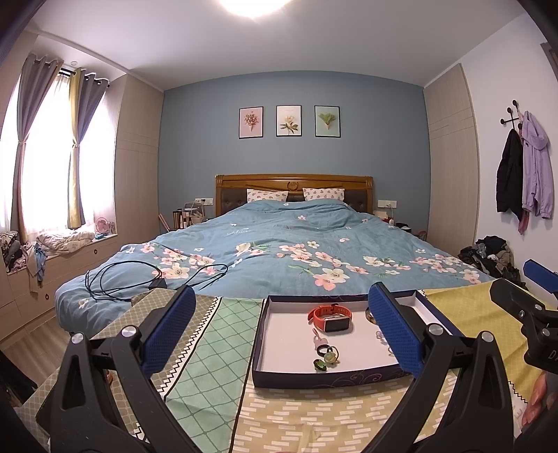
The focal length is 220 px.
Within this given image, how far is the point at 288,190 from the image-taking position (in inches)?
91.40

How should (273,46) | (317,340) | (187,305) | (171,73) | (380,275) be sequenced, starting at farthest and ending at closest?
1. (171,73)
2. (273,46)
3. (380,275)
4. (317,340)
5. (187,305)

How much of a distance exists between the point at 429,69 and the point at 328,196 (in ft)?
6.681

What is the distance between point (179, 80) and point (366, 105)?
2.444m

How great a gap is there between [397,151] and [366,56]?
1.201m

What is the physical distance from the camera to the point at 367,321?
320 mm

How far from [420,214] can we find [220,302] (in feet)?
8.858

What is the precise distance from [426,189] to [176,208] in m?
3.262

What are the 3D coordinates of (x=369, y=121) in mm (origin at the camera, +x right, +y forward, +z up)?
(1051, 2202, 1228)

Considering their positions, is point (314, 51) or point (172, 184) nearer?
point (314, 51)

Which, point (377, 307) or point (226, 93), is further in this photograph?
point (226, 93)

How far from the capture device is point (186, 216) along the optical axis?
2376 millimetres

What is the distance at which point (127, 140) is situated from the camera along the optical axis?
1.854 metres

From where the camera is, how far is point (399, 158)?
2.232 m

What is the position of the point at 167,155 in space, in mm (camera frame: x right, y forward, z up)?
(-1544, 2508, 940)

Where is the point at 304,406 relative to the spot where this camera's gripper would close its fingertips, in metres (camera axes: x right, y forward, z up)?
(0.025, 0.036, -0.159)

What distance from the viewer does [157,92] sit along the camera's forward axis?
7.196 ft

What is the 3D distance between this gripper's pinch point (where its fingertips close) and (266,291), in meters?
0.458

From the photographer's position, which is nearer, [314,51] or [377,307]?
[377,307]

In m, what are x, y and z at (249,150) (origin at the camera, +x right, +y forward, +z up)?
(-0.373, 2.400, 0.871)

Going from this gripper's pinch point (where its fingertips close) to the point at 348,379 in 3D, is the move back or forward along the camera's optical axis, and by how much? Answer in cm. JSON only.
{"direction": "forward", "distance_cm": 5.6}

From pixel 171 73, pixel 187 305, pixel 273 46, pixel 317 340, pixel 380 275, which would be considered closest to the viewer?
pixel 187 305

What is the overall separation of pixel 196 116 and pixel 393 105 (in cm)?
254.0

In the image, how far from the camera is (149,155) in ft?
7.654

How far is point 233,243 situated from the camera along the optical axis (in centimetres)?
104.6

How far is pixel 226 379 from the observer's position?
0.663ft

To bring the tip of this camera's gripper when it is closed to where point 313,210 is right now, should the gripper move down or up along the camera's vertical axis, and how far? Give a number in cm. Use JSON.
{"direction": "up", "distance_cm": 16.2}
